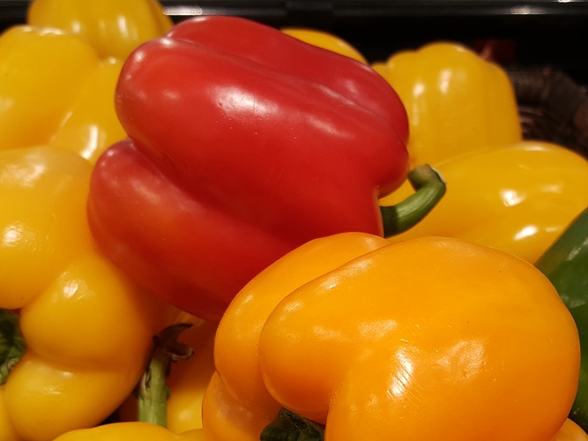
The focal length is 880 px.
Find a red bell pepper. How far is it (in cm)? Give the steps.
Location: (241, 159)
Edges: (93, 229), (387, 84)
Size in the image = √((387 − 93)² + (229 − 84)²) = 328 px
Physical size ≈ 9.3 cm
Distance = focal length × physical size / size in the image = 880 × 9.3 / 328 = 25.0 cm
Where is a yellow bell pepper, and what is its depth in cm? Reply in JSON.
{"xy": [1, 306], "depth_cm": 25.6}
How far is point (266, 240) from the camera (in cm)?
25.5
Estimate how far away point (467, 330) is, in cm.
19.3
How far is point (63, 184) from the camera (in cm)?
26.8
